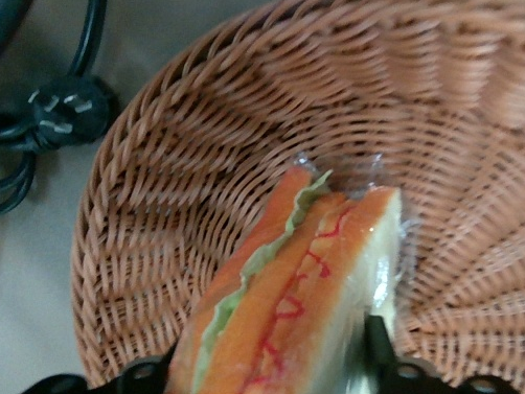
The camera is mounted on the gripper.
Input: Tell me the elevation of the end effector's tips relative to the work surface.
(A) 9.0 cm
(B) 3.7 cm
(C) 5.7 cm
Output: C
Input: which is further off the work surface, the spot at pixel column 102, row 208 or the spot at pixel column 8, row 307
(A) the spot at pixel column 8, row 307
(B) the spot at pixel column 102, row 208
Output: B
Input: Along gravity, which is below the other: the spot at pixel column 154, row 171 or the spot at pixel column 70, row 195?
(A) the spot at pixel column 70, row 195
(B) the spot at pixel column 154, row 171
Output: A
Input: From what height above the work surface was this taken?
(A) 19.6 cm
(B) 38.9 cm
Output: A
